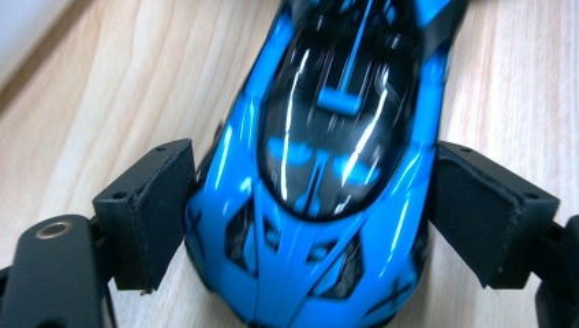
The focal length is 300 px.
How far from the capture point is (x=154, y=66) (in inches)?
5.02

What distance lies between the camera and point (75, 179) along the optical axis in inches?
4.35

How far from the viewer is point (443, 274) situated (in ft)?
0.33

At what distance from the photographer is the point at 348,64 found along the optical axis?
0.271 ft

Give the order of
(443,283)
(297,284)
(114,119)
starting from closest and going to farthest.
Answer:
1. (297,284)
2. (443,283)
3. (114,119)

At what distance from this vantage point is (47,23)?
0.12 meters

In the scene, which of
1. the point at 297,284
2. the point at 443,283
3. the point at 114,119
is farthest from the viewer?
the point at 114,119

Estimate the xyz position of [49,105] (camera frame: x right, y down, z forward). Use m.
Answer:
(-0.099, -0.024, 0.121)

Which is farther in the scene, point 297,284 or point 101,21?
point 101,21

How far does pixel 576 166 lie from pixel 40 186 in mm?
202

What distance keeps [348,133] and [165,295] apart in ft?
0.26

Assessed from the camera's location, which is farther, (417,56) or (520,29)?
(520,29)

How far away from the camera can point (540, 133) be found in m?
0.12

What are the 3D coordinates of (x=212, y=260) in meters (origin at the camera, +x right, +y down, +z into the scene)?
(-0.020, 0.024, 0.075)

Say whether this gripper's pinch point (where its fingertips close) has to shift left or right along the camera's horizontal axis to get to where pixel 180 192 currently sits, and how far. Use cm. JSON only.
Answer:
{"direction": "left", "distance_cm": 4.0}

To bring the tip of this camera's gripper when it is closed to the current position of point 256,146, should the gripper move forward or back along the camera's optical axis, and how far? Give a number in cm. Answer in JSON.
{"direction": "back", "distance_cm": 3.3}

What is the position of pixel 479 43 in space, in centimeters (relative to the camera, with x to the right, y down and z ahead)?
(8.5, -5.4, 13.2)

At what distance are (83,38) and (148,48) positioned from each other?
0.03 metres

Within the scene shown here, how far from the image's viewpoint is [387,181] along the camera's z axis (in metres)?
0.07

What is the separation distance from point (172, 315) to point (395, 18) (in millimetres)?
116

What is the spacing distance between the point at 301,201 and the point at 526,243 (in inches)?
1.96

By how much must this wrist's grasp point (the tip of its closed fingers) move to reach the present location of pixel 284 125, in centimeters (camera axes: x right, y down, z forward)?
(-1.1, -1.2, -3.3)

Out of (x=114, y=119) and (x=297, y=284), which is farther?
(x=114, y=119)

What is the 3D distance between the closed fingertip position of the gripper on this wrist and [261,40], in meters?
0.07

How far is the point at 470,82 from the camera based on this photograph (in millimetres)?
125

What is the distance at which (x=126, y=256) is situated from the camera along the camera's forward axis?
67 millimetres

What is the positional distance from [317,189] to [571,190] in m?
0.10
